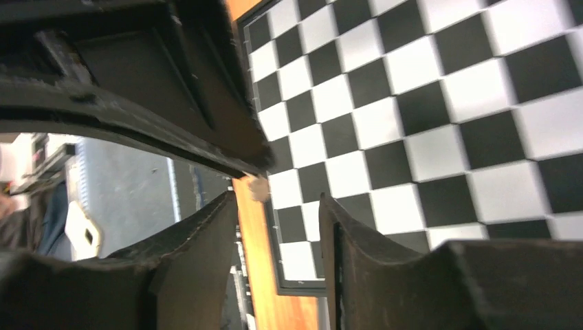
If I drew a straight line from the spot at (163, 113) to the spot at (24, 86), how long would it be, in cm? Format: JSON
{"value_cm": 4.1}
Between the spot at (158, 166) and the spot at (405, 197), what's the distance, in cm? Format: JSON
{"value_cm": 39.4}
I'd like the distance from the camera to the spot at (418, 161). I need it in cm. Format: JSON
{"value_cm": 22.4}
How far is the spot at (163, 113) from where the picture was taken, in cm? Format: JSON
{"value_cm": 11.1}
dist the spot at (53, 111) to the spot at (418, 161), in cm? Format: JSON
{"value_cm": 21.9}
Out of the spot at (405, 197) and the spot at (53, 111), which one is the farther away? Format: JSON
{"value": "spot at (405, 197)"}
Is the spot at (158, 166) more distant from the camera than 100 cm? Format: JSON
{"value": false}
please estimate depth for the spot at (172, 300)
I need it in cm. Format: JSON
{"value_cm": 6.8}
